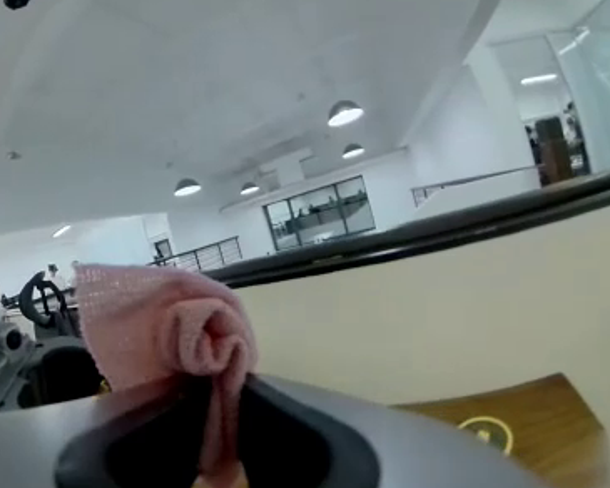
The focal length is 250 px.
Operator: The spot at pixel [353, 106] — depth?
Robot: Its depth is about 335 cm.
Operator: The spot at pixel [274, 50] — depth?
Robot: Its depth is about 296 cm.
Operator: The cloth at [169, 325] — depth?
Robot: Its depth is about 9 cm.
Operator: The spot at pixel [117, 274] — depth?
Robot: Its depth is about 8 cm.
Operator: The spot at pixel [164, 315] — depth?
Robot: Its depth is about 9 cm.
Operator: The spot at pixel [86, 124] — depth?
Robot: Its depth is about 254 cm.
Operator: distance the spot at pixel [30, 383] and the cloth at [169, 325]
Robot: They're about 18 cm apart.
